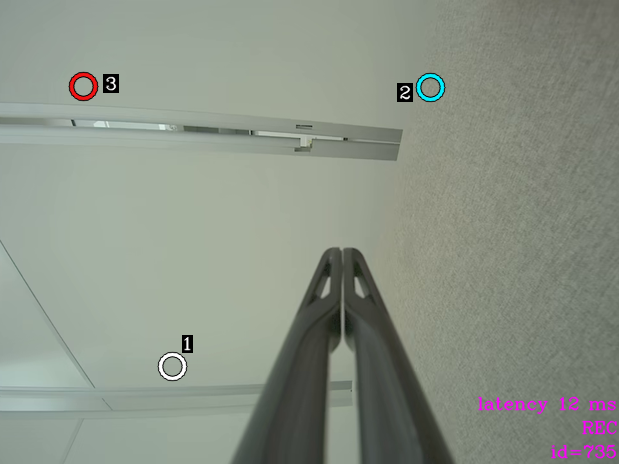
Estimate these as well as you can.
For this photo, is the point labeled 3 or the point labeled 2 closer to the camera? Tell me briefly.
Closer: the point labeled 2

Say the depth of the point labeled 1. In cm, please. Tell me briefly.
Maybe 118.5 cm.

